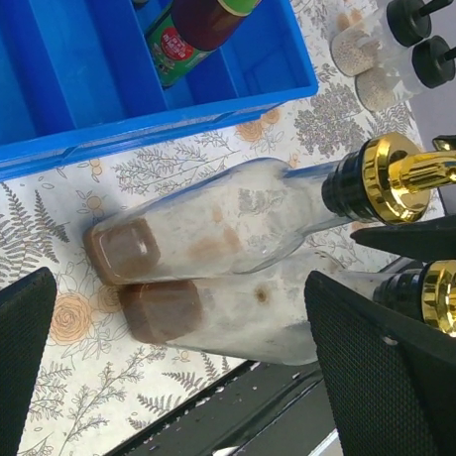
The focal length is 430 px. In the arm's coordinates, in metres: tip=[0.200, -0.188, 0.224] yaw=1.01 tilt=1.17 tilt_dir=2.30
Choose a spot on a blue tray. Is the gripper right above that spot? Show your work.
Blue tray: pixel (20, 52)
Spot straight below the gripper: (32, 298)
Offset right in the picture ≈ -0.029 m
Offset up in the picture ≈ 0.192 m
Picture right, in the arm's axes = (cos(yaw), sin(yaw)) = (cos(1.01), sin(1.01)) = (0.532, 0.847)
Picture up, in the arm's axes = (-sin(yaw), cos(yaw)) = (-0.847, 0.532)
Move = offset right × picture right + offset up × picture up = -0.029 × (0.532, 0.847) + 0.192 × (-0.847, 0.532) = (-0.178, 0.078) m
Goal = tip + move = (0.200, -0.188) + (-0.178, 0.078) = (0.022, -0.110) m
Length of the move = √((-0.178)² + 0.078²) = 0.194 m
Lined up (within 0.02 m)? 0.194 ≥ 0.02, so no
